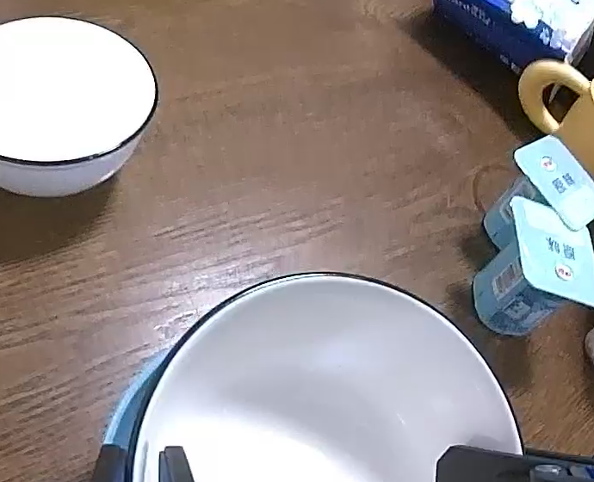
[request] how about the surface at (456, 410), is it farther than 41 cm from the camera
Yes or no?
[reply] no
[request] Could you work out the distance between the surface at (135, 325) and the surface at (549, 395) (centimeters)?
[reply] Best guess: 26.3 cm.
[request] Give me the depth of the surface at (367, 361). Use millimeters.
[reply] Its depth is about 187 mm.
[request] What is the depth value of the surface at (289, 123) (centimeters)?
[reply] Roughly 43.6 cm from the viewpoint.
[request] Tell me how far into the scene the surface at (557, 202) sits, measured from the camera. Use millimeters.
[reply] About 383 mm.
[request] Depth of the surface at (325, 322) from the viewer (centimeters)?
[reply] That's 18.0 cm.
